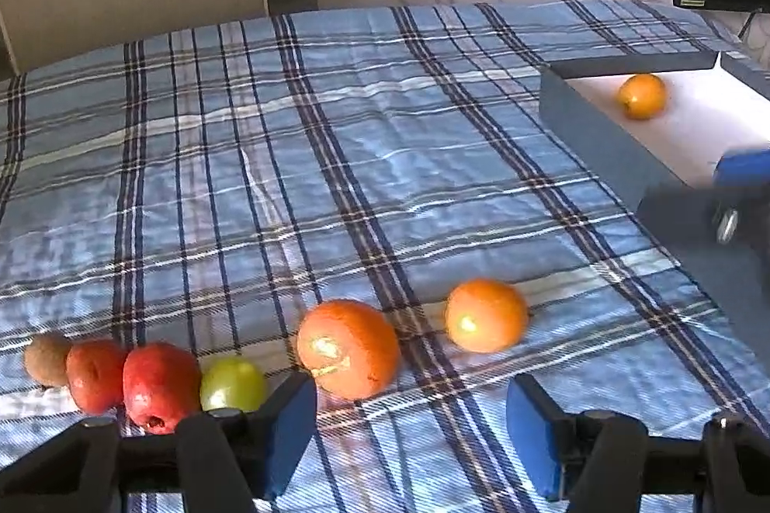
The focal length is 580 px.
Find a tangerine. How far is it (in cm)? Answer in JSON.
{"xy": [346, 344], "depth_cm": 20.5}
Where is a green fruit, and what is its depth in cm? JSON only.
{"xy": [234, 382], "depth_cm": 20.1}
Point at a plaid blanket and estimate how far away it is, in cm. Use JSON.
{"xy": [187, 189], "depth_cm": 32.5}
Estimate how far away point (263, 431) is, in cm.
10.6
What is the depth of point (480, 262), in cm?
27.8
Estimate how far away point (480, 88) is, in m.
0.415
